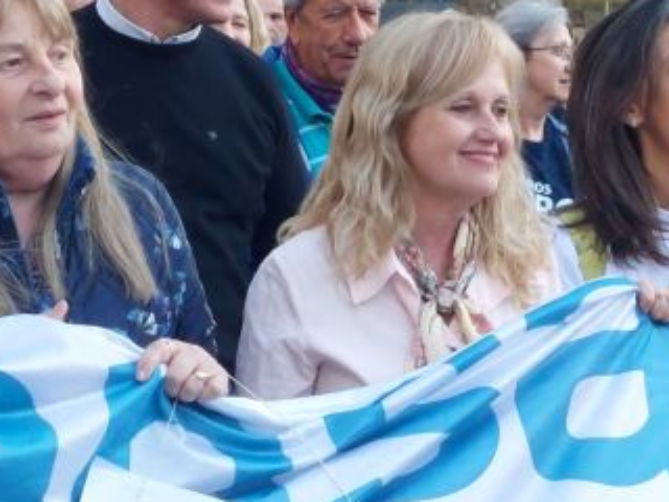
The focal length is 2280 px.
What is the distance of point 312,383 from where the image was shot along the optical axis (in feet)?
14.7

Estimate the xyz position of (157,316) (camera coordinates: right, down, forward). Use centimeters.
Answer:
(-33, 12, 430)

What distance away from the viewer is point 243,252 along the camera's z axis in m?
5.44

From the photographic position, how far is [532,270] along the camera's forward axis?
15.3 ft

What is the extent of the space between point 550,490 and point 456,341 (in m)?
0.45

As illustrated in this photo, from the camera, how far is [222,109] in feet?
17.8

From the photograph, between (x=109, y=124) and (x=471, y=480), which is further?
(x=109, y=124)

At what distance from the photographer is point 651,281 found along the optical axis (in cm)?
480

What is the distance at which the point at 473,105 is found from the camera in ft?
15.3

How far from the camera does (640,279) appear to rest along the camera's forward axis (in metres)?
4.67

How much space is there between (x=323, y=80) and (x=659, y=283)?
5.99ft

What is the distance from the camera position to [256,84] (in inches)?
218

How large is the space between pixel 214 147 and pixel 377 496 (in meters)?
1.51

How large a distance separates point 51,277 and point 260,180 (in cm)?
136

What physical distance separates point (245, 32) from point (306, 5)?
1.18m

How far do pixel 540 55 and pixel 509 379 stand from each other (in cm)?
278

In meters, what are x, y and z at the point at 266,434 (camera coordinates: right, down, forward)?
(-0.12, 0.32, 4.04)

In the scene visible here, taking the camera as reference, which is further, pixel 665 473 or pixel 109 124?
pixel 109 124

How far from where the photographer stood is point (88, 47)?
551cm

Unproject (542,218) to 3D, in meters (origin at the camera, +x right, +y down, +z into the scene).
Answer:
(0.45, -0.07, 4.96)

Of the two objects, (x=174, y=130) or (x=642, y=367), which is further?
(x=174, y=130)
